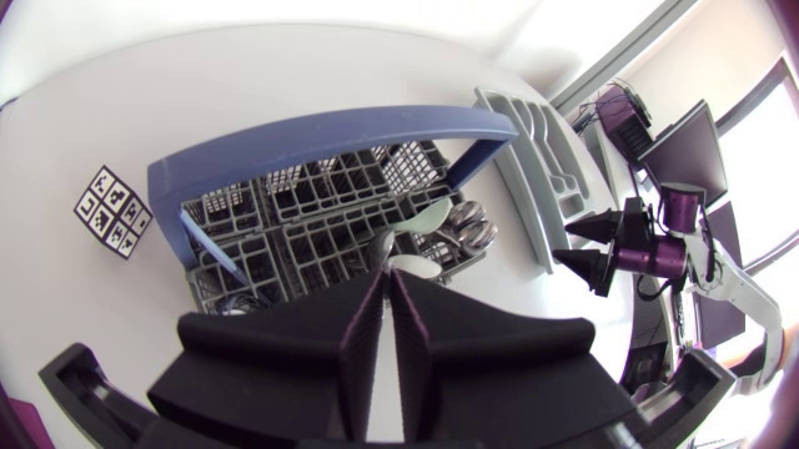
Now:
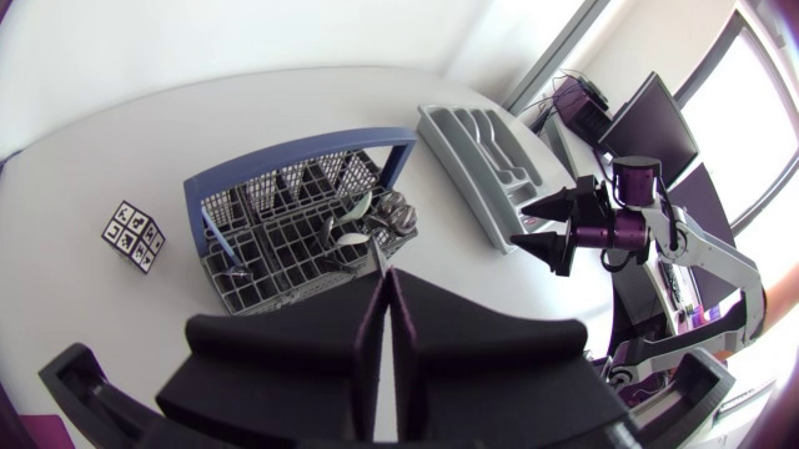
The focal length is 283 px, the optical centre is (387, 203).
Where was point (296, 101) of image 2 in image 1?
[335, 60]
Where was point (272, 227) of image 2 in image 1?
[296, 233]
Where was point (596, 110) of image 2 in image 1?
[638, 125]
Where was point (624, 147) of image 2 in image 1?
[658, 170]
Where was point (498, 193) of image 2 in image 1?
[550, 202]
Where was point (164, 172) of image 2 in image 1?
[163, 130]
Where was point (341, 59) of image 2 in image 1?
[390, 22]
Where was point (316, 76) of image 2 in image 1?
[360, 36]
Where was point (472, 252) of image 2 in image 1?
[516, 267]
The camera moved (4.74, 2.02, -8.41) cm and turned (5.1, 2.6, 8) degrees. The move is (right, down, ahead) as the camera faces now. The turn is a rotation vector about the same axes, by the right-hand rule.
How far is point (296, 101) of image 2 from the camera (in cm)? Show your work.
Same point in image 1: (335, 60)
Lens distortion: too large to triangulate
Estimated depth ≈ 53.8 cm
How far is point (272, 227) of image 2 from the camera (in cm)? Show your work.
Same point in image 1: (296, 233)
Lens distortion: small
With the camera's turn undone = (296, 233) rotated by (-5.1, -2.6, -8) degrees = (287, 273)
Shift in y = 273 - 227 = 46 px
Pixels from centre = 273 - 203 = 70 px
Depth = (focal length × move down - pixels from centre × move ahead) / shift = (283 × 2.02 - 70 × (-8.41)) / 46 = (571.66 - (-588.7)) / 46 = 1160.36 / 46 = 25.2 cm
